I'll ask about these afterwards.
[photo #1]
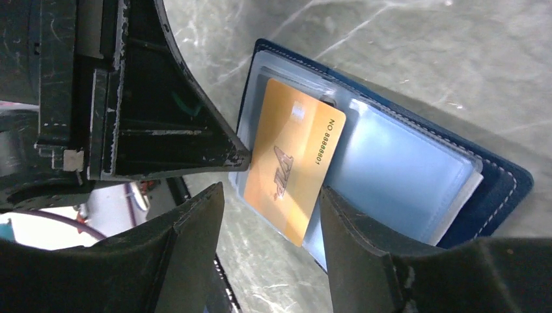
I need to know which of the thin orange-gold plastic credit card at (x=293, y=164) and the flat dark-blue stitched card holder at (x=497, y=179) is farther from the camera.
Given the thin orange-gold plastic credit card at (x=293, y=164) and the flat dark-blue stitched card holder at (x=497, y=179), the farther one from the lens is the thin orange-gold plastic credit card.

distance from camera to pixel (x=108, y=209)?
From the viewpoint of this photo, pixel (x=108, y=209) is 53.0 centimeters away.

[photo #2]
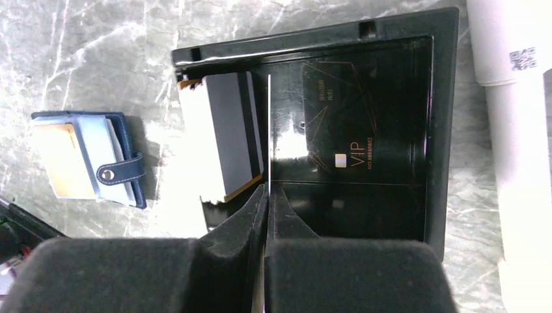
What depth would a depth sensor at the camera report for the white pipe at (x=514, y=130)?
Measured from the camera, the white pipe at (x=514, y=130) is 15.9 centimeters away.

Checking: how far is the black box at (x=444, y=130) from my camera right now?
The black box at (x=444, y=130) sits 12.7 centimeters from the camera.

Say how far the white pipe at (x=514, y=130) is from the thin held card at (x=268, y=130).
The real-world distance between the white pipe at (x=514, y=130) and the thin held card at (x=268, y=130) is approximately 16.0 centimeters.

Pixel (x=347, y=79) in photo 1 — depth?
The range from the camera to pixel (x=347, y=79) in photo 1 is 14.7 centimeters.

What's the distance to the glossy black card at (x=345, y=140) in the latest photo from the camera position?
Measured from the camera, the glossy black card at (x=345, y=140) in the latest photo is 20.7 centimeters away.

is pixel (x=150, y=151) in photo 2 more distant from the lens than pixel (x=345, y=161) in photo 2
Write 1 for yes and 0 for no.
1

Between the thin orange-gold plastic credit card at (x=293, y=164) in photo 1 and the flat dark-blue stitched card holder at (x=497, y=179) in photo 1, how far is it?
A straight line from the flat dark-blue stitched card holder at (x=497, y=179) in photo 1 to the thin orange-gold plastic credit card at (x=293, y=164) in photo 1 would be 9.2 centimeters long.

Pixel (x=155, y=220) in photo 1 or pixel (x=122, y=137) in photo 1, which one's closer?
Out of pixel (x=122, y=137) in photo 1 and pixel (x=155, y=220) in photo 1, closest to the camera is pixel (x=155, y=220) in photo 1.

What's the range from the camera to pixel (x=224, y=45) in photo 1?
The estimated depth of pixel (x=224, y=45) in photo 1 from the camera is 21.8 centimeters.

